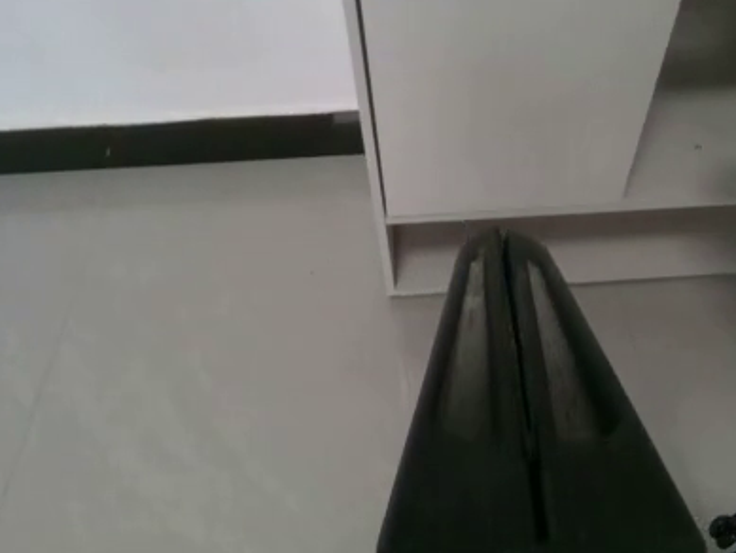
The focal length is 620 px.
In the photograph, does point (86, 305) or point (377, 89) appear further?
point (86, 305)

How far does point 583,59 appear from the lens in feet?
1.337

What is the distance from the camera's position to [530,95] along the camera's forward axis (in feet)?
1.415

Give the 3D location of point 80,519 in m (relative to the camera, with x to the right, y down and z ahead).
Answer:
(-0.226, 0.194, 0.526)

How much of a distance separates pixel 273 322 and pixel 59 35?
1.140 ft

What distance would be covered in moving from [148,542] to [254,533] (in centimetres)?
8.2

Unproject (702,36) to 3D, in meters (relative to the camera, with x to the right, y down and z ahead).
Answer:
(0.352, -0.254, 0.612)

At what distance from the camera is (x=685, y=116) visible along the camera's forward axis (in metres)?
0.558

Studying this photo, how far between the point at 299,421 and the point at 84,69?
42.1 centimetres

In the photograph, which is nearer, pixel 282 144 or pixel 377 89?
pixel 377 89

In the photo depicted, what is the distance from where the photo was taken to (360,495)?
0.509 metres

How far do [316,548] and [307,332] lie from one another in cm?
19.7

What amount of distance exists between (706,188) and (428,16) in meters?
0.298

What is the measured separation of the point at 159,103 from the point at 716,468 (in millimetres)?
652

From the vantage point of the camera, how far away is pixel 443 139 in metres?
0.463

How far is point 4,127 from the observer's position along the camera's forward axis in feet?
2.362

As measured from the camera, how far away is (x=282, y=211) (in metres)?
0.698

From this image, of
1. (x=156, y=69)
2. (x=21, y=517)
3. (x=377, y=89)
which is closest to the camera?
(x=377, y=89)

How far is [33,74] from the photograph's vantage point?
675mm

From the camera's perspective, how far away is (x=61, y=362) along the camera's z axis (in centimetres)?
61.5

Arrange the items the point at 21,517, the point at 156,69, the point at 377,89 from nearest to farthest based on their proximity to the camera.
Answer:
the point at 377,89 → the point at 21,517 → the point at 156,69

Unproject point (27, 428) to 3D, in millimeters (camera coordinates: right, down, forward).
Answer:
(-293, 133, 580)

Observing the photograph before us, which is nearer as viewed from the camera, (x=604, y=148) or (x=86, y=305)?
(x=604, y=148)
